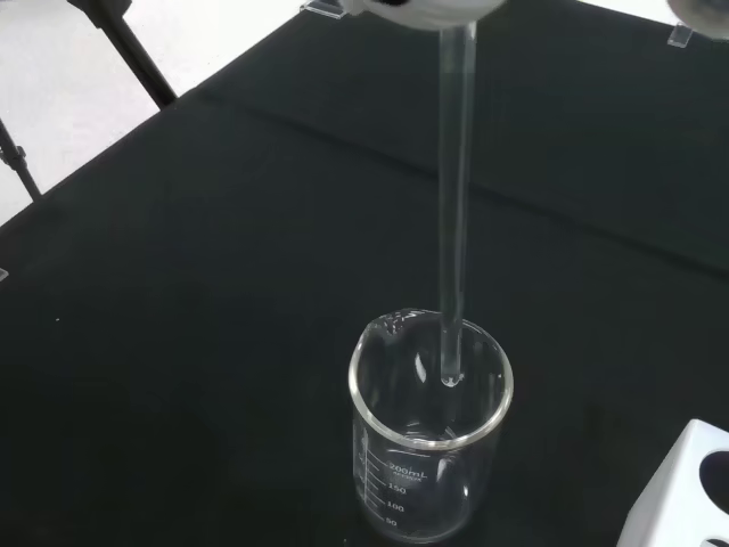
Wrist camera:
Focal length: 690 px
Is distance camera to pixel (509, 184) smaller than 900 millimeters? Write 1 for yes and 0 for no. 1
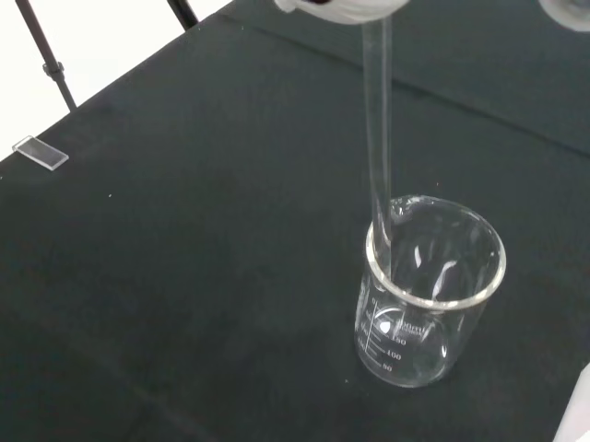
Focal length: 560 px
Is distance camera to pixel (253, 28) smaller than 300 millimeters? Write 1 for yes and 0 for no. 0
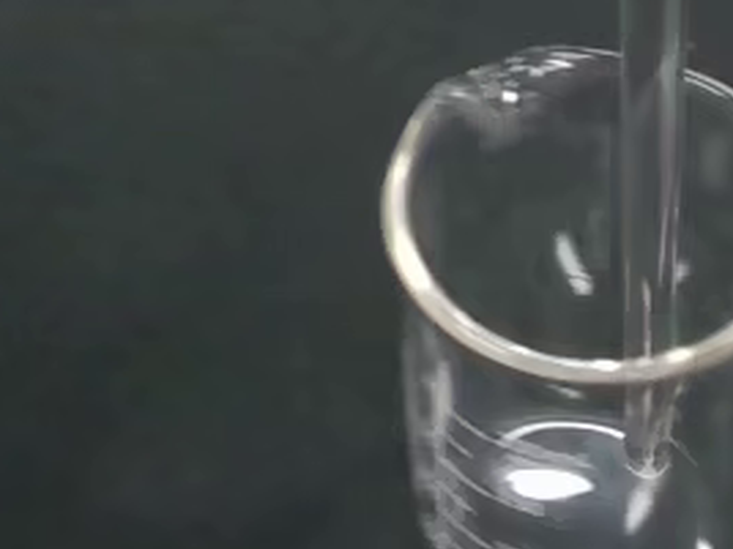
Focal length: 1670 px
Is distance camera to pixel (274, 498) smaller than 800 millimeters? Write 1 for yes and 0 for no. 1
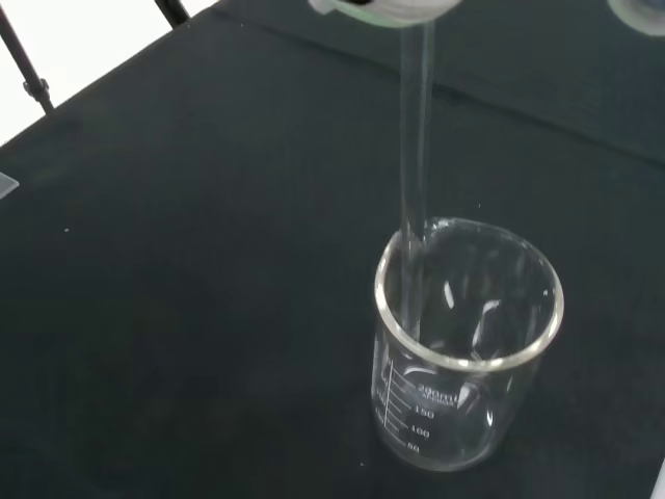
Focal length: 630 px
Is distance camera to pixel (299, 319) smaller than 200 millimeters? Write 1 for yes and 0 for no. 0
